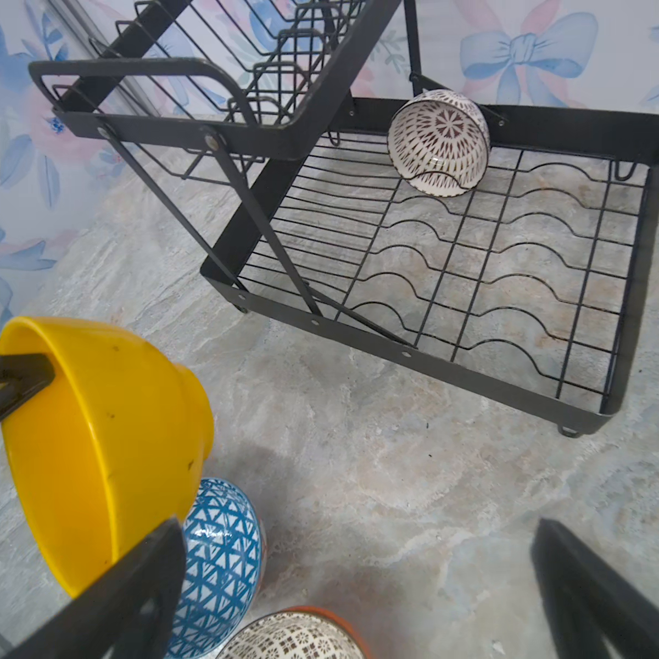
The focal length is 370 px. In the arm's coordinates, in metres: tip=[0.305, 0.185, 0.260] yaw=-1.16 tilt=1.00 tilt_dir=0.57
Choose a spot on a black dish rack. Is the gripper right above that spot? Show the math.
Black dish rack: pixel (650, 239)
Spot straight below the gripper: (428, 547)
Error right in the image ~ 0.203 m
Error up in the image ~ 0.198 m
Image right, in the arm's axes = (cos(yaw), sin(yaw)) = (cos(-1.16), sin(-1.16)) = (0.399, -0.917)
Image up, in the arm's axes = (-sin(yaw), cos(yaw)) = (0.917, 0.399)
Move = error right * image right + error up * image up = 0.203 * (0.399, -0.917) + 0.198 * (0.917, 0.399) = (0.263, -0.107) m
Goal = tip + move = (0.305, 0.185) + (0.263, -0.107) = (0.568, 0.078) m
Length of the move = sqrt(0.263**2 + (-0.107)**2) = 0.284 m
Lined up (within 0.02 m)? 0.284 >= 0.02, so no
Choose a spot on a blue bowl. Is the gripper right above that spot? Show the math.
Blue bowl: pixel (220, 559)
Spot straight below the gripper: (428, 547)
Error right in the image ~ -0.145 m
Error up in the image ~ -0.007 m
Image right, in the arm's axes = (cos(yaw), sin(yaw)) = (cos(-1.16), sin(-1.16)) = (0.399, -0.917)
Image up, in the arm's axes = (-sin(yaw), cos(yaw)) = (0.917, 0.399)
Move = error right * image right + error up * image up = -0.145 * (0.399, -0.917) + (-0.007) * (0.917, 0.399) = (-0.064, 0.130) m
Goal = tip + move = (0.305, 0.185) + (-0.064, 0.130) = (0.241, 0.315) m
Length of the move = sqrt((-0.064)**2 + 0.130**2) = 0.145 m
Lined up (within 0.02 m)? 0.145 >= 0.02, so no
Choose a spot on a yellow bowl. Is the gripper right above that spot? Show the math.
Yellow bowl: pixel (100, 445)
Spot straight below the gripper: (428, 547)
Error right in the image ~ -0.079 m
Error up in the image ~ 0.024 m
Image right, in the arm's axes = (cos(yaw), sin(yaw)) = (cos(-1.16), sin(-1.16)) = (0.399, -0.917)
Image up, in the arm's axes = (-sin(yaw), cos(yaw)) = (0.917, 0.399)
Move = error right * image right + error up * image up = -0.079 * (0.399, -0.917) + 0.024 * (0.917, 0.399) = (-0.010, 0.082) m
Goal = tip + move = (0.305, 0.185) + (-0.010, 0.082) = (0.295, 0.267) m
Length of the move = sqrt((-0.010)**2 + 0.082**2) = 0.083 m
Lined up (within 0.02 m)? 0.083 >= 0.02, so no
